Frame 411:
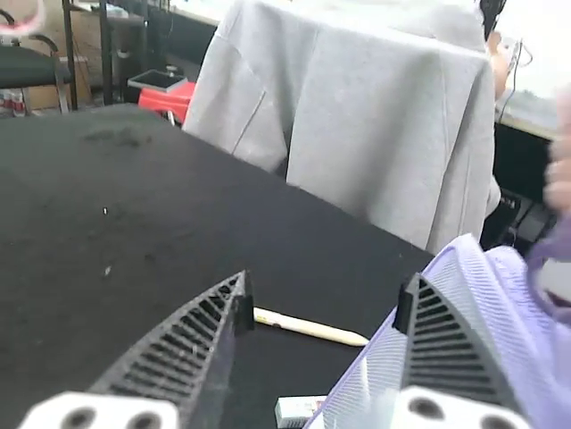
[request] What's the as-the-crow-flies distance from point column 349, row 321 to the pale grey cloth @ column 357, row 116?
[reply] The distance separating point column 349, row 321 and the pale grey cloth @ column 357, row 116 is roughly 38.9 cm.
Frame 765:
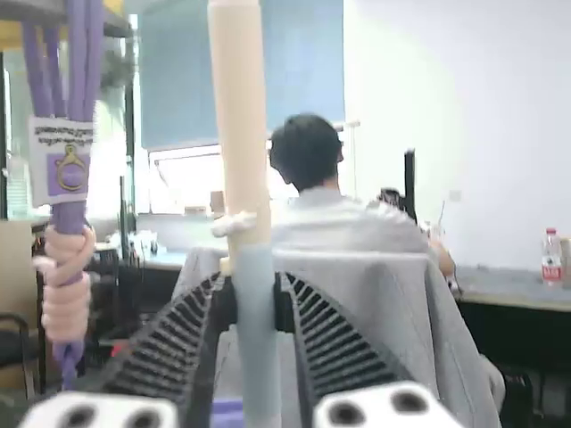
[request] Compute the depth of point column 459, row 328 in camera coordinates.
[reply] As far as I can tell, point column 459, row 328 is 63.2 cm from the camera.
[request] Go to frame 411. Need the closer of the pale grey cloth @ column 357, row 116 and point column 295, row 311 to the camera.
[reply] Between the pale grey cloth @ column 357, row 116 and point column 295, row 311, the one more in the foreground is point column 295, row 311.
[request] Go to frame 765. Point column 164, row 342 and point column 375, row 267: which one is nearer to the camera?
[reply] Between point column 164, row 342 and point column 375, row 267, the one that comes first in depth is point column 164, row 342.
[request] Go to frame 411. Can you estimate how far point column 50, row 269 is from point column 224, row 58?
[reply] Measured point to point, point column 224, row 58 and point column 50, row 269 are 53.0 cm apart.
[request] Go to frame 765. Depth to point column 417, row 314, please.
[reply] The camera's distance to point column 417, row 314 comes out to 62.2 cm.
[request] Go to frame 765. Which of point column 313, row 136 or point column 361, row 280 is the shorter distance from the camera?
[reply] Of point column 313, row 136 and point column 361, row 280, nearest the camera position is point column 361, row 280.
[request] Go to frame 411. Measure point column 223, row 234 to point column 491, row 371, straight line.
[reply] From point column 223, row 234 to point column 491, row 371 it is 41.1 cm.
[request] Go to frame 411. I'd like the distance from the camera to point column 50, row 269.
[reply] Point column 50, row 269 sits 38.0 cm from the camera.
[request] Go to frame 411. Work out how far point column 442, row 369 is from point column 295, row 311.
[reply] distance from point column 442, row 369 to point column 295, row 311 is roughly 31.8 cm
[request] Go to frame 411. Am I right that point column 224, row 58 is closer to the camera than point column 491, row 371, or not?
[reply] No
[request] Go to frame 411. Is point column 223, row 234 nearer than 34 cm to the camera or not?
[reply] No
